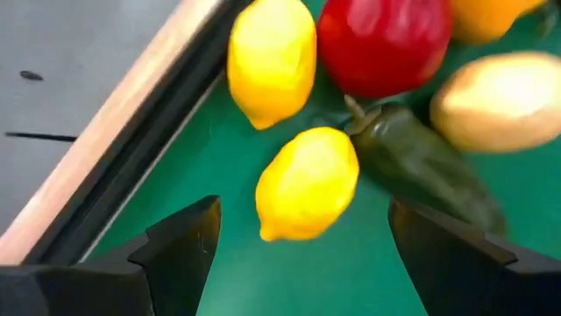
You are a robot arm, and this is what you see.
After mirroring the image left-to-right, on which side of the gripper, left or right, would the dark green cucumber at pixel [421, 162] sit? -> left
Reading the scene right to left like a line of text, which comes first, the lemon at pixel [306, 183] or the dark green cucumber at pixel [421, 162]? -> the dark green cucumber
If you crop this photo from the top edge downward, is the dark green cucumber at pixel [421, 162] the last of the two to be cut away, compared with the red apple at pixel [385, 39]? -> yes
